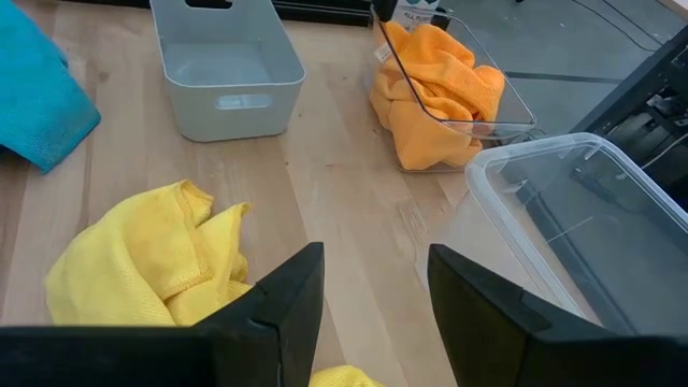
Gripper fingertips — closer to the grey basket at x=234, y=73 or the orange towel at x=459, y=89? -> the orange towel
